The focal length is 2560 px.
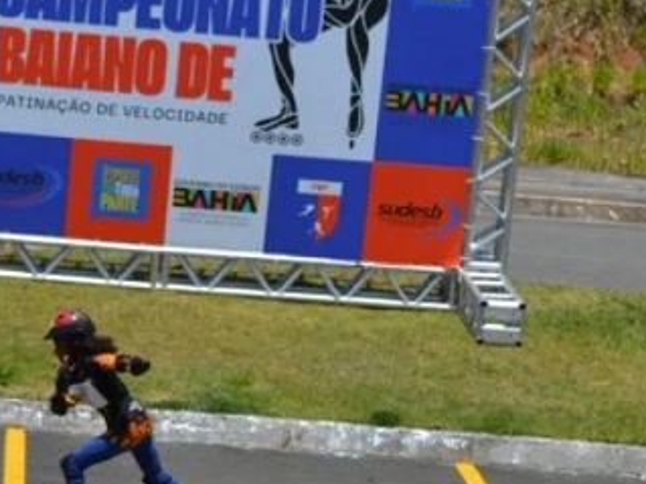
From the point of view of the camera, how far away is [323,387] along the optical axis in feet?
49.3

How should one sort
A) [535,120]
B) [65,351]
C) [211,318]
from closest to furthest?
[65,351] → [211,318] → [535,120]

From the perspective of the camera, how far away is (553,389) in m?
15.5

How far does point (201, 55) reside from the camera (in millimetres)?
17370

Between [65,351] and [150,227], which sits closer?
[65,351]

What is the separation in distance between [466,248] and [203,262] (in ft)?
6.13

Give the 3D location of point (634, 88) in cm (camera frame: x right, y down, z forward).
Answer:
(346, -171, 2862)

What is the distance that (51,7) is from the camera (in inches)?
677

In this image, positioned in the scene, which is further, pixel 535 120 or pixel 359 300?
pixel 535 120

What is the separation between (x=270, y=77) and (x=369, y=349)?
2218 mm

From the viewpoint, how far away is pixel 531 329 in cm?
1712

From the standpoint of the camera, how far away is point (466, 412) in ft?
48.1

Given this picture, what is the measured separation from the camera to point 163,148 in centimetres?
1742

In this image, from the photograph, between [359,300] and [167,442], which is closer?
[167,442]

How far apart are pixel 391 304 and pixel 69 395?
6.58 m

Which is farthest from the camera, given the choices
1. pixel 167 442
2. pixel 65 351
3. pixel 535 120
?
pixel 535 120

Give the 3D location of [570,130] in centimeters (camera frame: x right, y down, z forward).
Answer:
(263, -119, 2738)

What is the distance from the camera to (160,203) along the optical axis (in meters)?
17.5

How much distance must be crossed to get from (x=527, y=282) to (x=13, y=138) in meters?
4.26

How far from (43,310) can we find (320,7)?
2.82m

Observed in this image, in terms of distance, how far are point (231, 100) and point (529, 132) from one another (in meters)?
10.1

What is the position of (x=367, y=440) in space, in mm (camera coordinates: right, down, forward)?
(243, 1084, 14001)

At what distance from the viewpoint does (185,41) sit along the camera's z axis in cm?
1733
